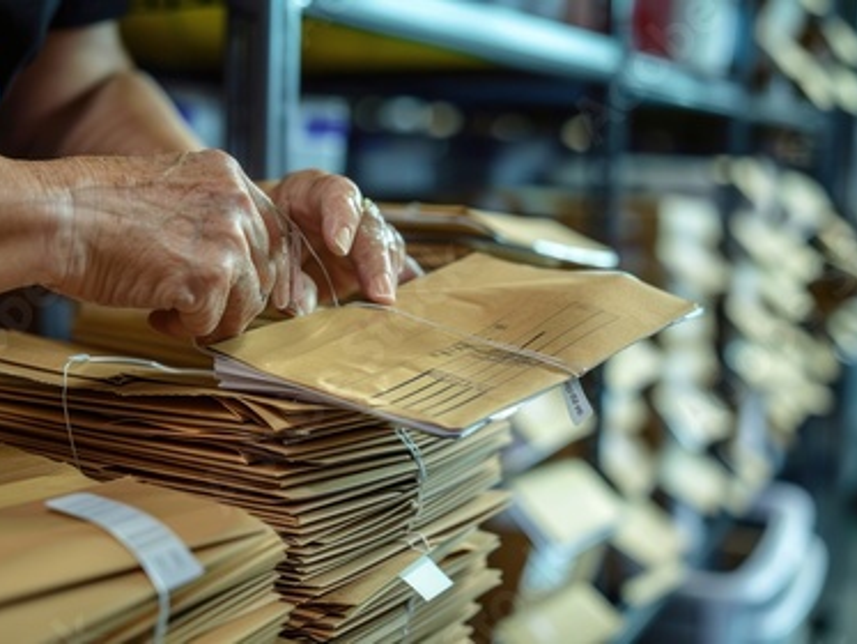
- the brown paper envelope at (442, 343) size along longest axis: 24.0cm
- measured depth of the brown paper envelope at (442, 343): 81.9cm
